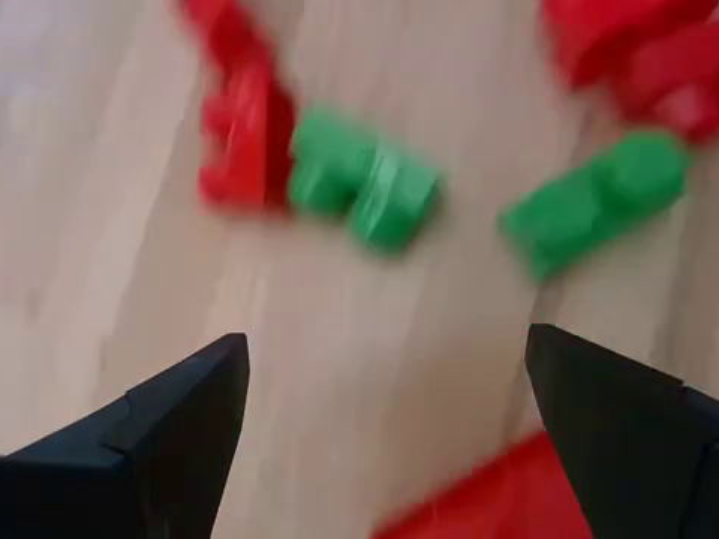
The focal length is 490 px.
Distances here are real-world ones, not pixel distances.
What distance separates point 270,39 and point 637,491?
24.5cm

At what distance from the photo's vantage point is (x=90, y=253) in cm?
24.2

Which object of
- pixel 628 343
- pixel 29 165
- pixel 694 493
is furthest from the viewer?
pixel 29 165

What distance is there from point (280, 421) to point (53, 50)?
24.3cm

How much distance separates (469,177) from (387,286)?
2.43 inches

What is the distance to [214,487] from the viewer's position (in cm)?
8.6

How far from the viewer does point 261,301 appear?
22.6 centimetres

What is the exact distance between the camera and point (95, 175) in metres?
0.249

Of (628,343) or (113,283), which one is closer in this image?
(628,343)

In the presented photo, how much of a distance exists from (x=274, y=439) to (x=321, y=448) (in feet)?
0.071

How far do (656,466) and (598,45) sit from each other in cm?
17.7

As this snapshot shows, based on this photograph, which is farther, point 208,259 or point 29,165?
point 29,165

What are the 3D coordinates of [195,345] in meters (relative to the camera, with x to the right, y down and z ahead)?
(-0.078, 0.036, 0.227)

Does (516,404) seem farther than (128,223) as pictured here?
No

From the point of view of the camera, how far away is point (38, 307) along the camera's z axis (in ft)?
0.792

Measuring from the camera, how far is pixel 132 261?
238 mm

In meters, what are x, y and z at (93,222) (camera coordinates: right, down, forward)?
(-0.139, -0.025, 0.245)

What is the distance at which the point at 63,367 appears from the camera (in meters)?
0.234

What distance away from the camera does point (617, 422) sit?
7.7cm

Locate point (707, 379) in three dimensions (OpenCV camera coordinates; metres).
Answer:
(0.137, 0.043, 0.197)

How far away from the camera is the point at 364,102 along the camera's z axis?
23.4 centimetres

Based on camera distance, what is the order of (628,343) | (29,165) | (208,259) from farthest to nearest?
(29,165) → (208,259) → (628,343)
